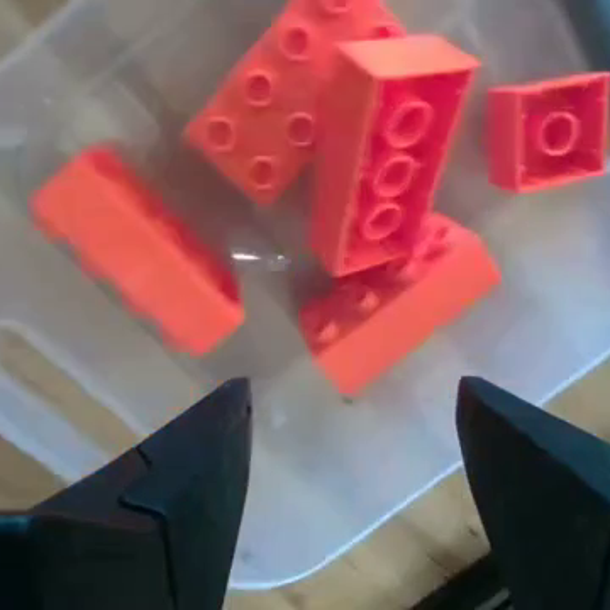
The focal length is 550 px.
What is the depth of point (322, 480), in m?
0.237
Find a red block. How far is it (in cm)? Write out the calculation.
Pixel: (548, 116)
Opposite edges: (545, 82), (558, 185)
Size in pixels = √((558 − 545)² + (185 − 82)²) = 104 px
Real size ≈ 3.2 cm
Distance = focal length × real size ÷ size in pixels = 550 × 3.2 ÷ 104 = 16.9 cm
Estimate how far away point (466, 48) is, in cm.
18.1
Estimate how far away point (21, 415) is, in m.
0.201
